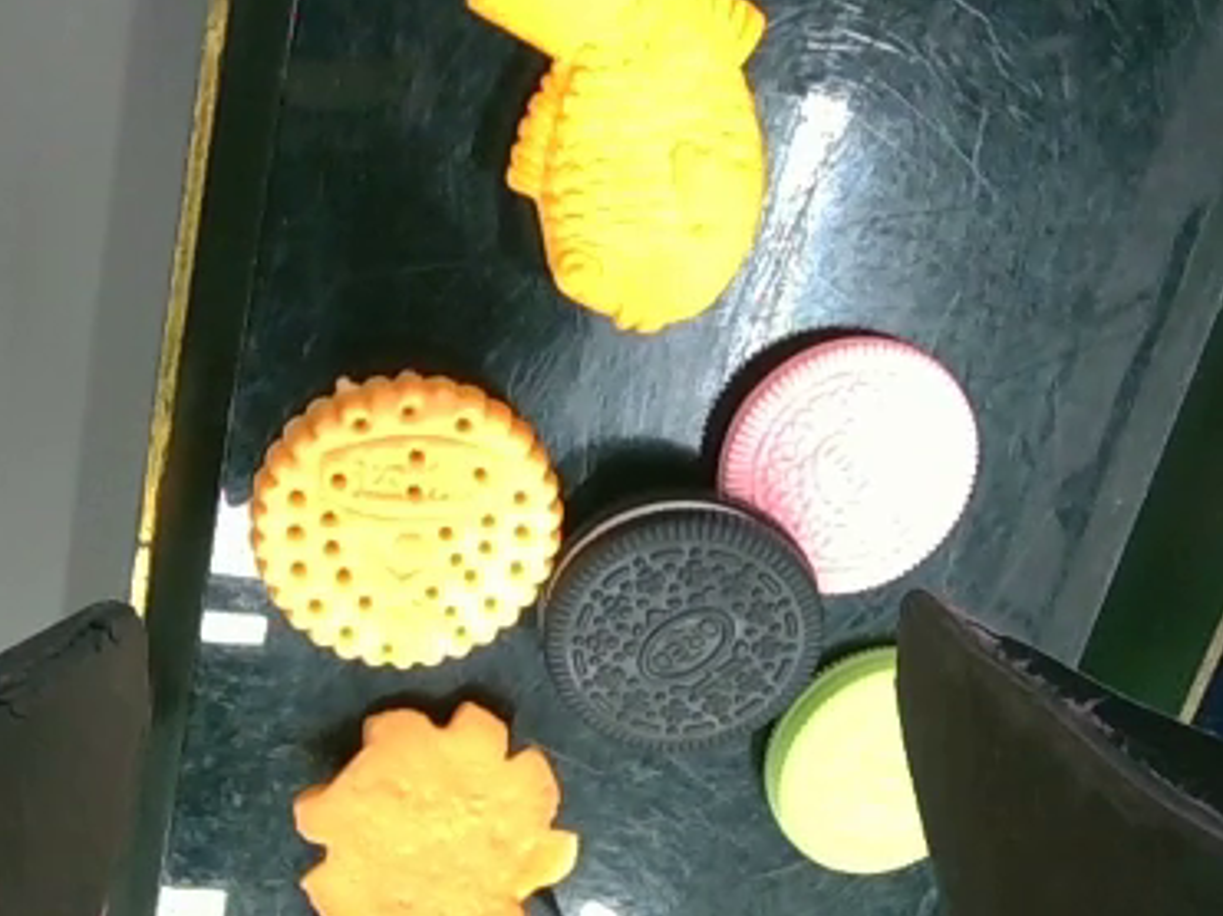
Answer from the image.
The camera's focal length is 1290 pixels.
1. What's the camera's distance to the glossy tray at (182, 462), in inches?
roughly 7.4 inches
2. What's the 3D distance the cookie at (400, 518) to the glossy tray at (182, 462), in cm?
roughly 3.4 centimetres
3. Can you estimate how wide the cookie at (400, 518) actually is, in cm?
roughly 4.7 centimetres
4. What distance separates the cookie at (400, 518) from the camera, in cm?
roughly 19.9 centimetres
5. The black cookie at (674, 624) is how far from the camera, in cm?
roughly 20.6 centimetres
